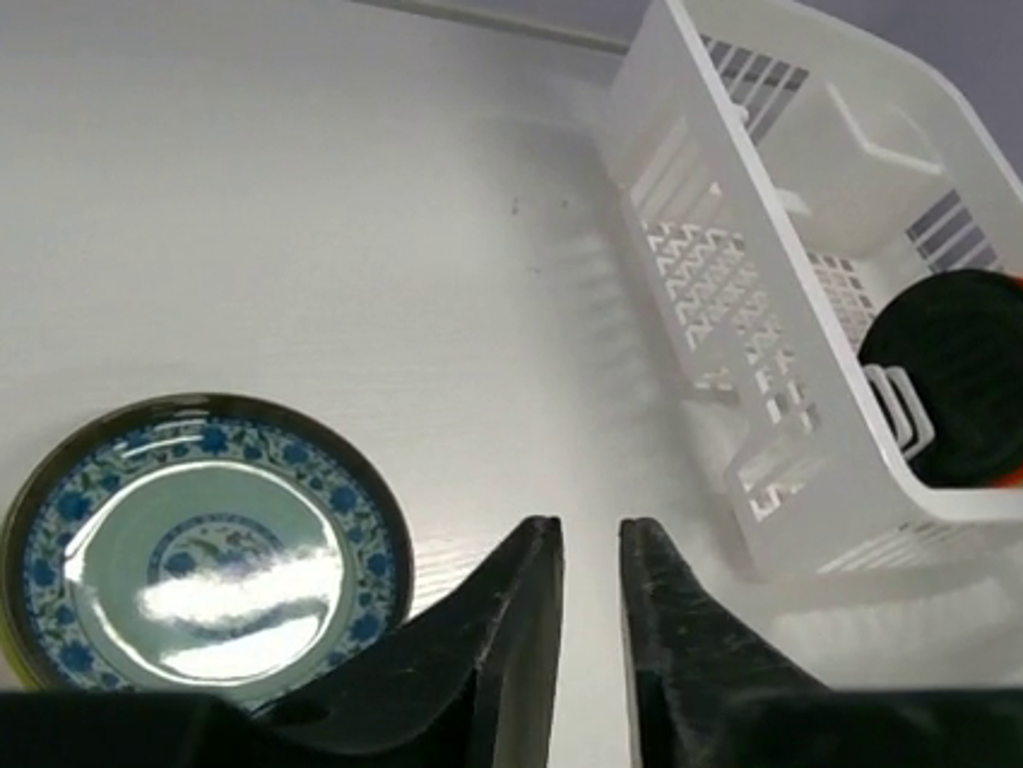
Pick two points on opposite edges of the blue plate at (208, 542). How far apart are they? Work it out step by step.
Physical size ≈ 14.9 cm
Edge pixels: (6, 526), (410, 569)
Apparent size = √((410 - 6)² + (569 - 526)²) = 406 px
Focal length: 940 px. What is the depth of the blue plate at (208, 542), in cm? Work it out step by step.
Depth = focal length × physical size / apparent size = 940 × 14.9 / 406 = 34.5 cm
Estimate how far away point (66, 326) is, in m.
0.42
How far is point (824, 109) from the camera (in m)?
0.75
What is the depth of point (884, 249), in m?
0.80
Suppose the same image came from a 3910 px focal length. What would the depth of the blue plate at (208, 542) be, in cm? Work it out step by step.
Depth = focal length × physical size / apparent size = 3910 × 14.9 / 406 = 143.5 cm
